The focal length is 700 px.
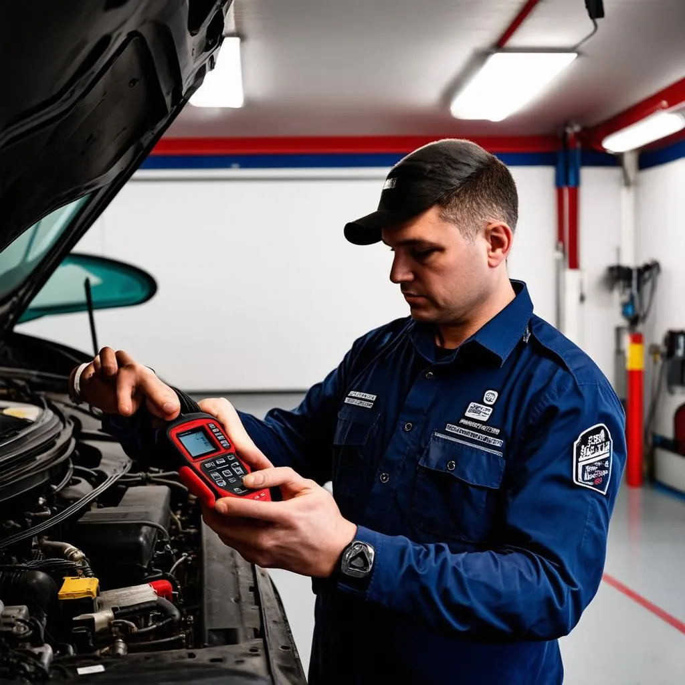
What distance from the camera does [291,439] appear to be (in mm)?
1699

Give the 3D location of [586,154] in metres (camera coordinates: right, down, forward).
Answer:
(2.16, -1.67, 6.22)

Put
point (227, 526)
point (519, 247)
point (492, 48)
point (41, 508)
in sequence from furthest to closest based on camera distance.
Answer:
1. point (519, 247)
2. point (492, 48)
3. point (41, 508)
4. point (227, 526)

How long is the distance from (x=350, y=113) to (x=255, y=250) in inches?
56.4

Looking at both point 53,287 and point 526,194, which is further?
point 526,194

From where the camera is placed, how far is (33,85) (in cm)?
97

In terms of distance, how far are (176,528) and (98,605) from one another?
0.61m

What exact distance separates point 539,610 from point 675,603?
3.09 meters

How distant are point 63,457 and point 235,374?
4.28m

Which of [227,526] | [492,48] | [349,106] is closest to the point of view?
[227,526]

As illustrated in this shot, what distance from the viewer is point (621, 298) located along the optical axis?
6.28 metres

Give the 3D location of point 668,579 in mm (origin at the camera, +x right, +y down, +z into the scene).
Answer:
(1842, 1339, 3957)

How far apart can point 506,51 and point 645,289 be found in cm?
303

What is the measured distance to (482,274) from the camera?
1.34 metres

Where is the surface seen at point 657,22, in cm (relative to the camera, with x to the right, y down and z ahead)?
(165, -168, 368)

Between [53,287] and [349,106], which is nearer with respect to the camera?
[53,287]

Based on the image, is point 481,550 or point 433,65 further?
point 433,65

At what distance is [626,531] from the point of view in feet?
15.6

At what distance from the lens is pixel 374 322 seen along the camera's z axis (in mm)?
6211

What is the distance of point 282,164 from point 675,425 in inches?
155

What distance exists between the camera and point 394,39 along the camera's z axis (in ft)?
12.7

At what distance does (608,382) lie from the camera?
1.30 meters

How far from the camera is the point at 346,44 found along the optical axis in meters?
3.95
